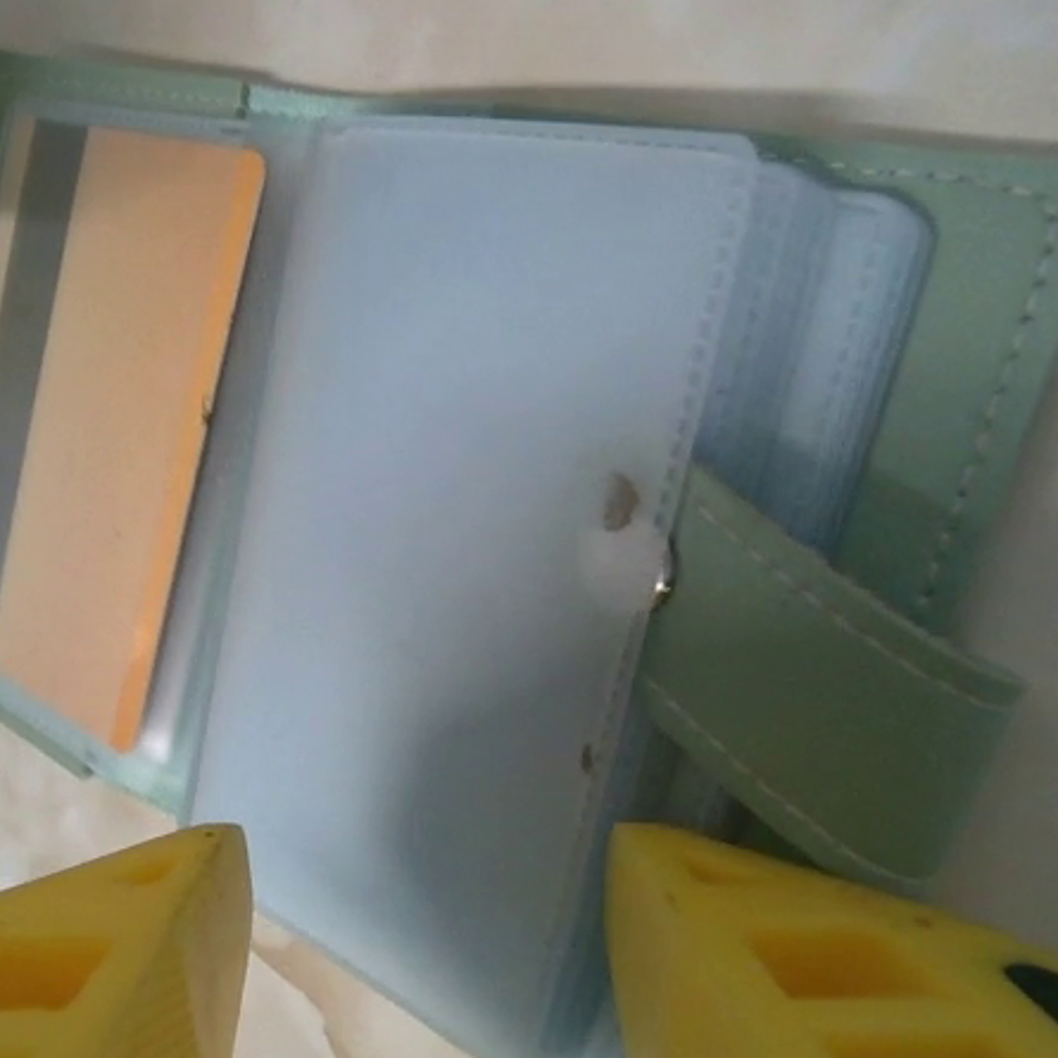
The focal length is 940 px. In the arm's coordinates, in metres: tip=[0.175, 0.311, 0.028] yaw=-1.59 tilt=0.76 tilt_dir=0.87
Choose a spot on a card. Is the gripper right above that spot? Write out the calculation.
Card: pixel (115, 436)
Where the gripper would land: (453, 858)
Gap right in the picture: about -0.063 m
Gap up in the picture: about 0.048 m
Picture right, in the arm's axes = (cos(yaw), sin(yaw)) = (cos(-1.59), sin(-1.59)) = (-0.019, -1.000)
Picture up, in the arm's axes = (-sin(yaw), cos(yaw)) = (1.000, -0.019)
Move = gap right * picture right + gap up * picture up = -0.063 * (-0.019, -1.000) + 0.048 * (1.000, -0.019) = (0.049, 0.062) m
New position = tip + move = (0.175, 0.311) + (0.049, 0.062) = (0.224, 0.373) m
Distance to move = sqrt(0.049^2 + 0.062^2) = 0.079 m
Lined up (within 0.02 m)? 0.079 >= 0.02, so no
